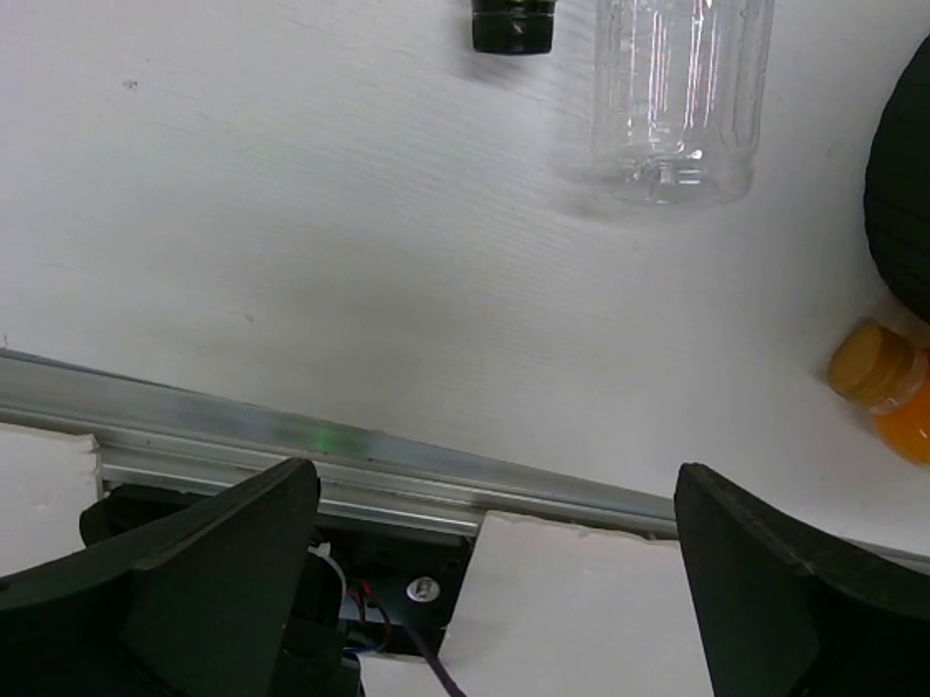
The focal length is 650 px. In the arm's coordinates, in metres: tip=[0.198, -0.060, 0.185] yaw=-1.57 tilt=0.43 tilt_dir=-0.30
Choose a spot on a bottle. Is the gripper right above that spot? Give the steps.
Bottle: at (681, 65)
Going straight down, the gripper lands at: (457, 270)
Error right in the picture ≈ 0.088 m
Error up in the picture ≈ 0.085 m
Picture right, in the arm's axes = (cos(yaw), sin(yaw)) = (cos(-1.57), sin(-1.57)) = (0.001, -1.000)
Picture up, in the arm's axes = (-sin(yaw), cos(yaw)) = (1.000, 0.001)
Move = error right × picture right + error up × picture up = 0.088 × (0.001, -1.000) + 0.085 × (1.000, 0.001) = (0.085, -0.088) m
Target = tip + move = (0.198, -0.060) + (0.085, -0.088) = (0.283, -0.148) m
Length of the move = √(0.085² + (-0.088)²) = 0.122 m
Lined up (within 0.02 m)? 0.122 ≥ 0.02, so no
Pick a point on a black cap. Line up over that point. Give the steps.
Black cap: at (507, 25)
Going straight down, the gripper lands at: (457, 270)
Error right in the picture ≈ 0.021 m
Error up in the picture ≈ 0.098 m
Picture right, in the arm's axes = (cos(yaw), sin(yaw)) = (cos(-1.57), sin(-1.57)) = (0.001, -1.000)
Picture up, in the arm's axes = (-sin(yaw), cos(yaw)) = (1.000, 0.001)
Move = error right × picture right + error up × picture up = 0.021 × (0.001, -1.000) + 0.098 × (1.000, 0.001) = (0.098, -0.021) m
Target = tip + move = (0.198, -0.060) + (0.098, -0.021) = (0.296, -0.081) m
Length of the move = √(0.098² + (-0.021)²) = 0.100 m
Lined up before moving (within 0.02 m)? 0.100 ≥ 0.02, so no
